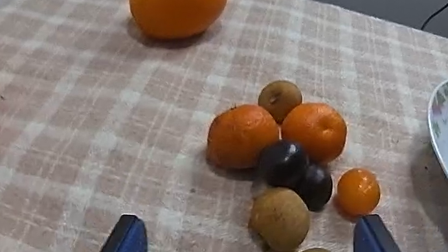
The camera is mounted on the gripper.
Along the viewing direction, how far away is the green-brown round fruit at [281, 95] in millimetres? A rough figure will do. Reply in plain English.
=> 246 mm, roughly.
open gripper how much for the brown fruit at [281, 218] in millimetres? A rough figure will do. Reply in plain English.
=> 30 mm
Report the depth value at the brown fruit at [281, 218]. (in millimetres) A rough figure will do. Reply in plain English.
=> I'd say 177 mm.
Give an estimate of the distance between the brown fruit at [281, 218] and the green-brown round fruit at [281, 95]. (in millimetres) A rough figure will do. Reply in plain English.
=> Estimated: 91 mm.
